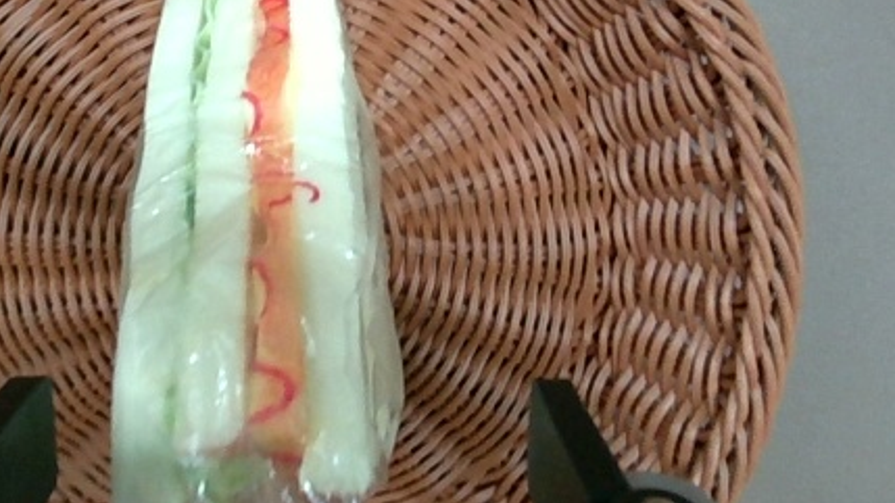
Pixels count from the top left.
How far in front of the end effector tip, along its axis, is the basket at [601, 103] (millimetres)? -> 97 mm.
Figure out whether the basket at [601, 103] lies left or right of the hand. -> Right.
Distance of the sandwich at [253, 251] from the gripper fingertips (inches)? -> 1.2 in.
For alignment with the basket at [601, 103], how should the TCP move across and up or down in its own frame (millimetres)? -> 89 mm to the right; 46 mm up.
